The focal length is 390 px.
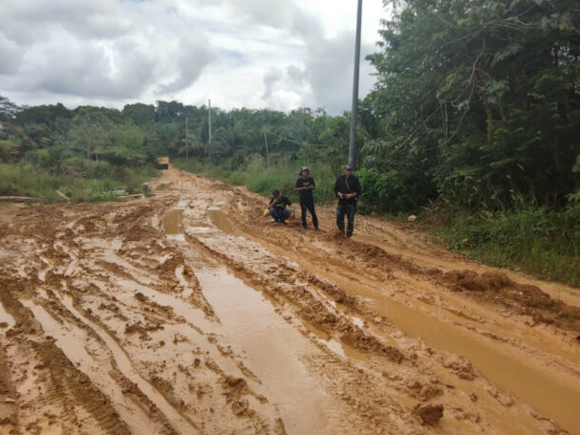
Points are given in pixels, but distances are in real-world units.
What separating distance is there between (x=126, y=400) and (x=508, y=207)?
25.7 ft

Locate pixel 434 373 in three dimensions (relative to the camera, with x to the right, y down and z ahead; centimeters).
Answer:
(123, 133, 337)

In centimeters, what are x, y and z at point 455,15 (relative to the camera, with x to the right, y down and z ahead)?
(333, -406, 790)

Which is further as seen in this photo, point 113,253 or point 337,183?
point 337,183

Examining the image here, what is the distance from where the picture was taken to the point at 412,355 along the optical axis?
12.0ft

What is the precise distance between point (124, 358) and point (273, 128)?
3357 cm

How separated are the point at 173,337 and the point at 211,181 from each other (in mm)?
24155

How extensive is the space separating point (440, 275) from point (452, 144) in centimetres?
441

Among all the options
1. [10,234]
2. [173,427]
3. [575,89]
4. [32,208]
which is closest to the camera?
[173,427]

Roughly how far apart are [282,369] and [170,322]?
5.14 ft

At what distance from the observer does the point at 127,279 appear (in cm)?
581

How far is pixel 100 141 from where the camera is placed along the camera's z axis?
29180 millimetres

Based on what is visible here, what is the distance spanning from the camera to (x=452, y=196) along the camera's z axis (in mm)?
9754

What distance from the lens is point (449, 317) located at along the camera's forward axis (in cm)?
456

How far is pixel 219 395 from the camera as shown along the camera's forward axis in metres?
2.99

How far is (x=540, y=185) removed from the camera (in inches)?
308

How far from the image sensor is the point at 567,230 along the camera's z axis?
6475 millimetres

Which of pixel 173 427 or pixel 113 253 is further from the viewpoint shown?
pixel 113 253

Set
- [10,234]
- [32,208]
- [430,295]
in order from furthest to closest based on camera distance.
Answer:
[32,208] > [10,234] > [430,295]

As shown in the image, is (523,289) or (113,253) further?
(113,253)

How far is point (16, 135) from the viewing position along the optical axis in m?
28.0

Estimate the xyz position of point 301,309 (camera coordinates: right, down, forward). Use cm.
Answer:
(14, 110, 475)

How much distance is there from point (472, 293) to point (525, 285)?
0.80 meters
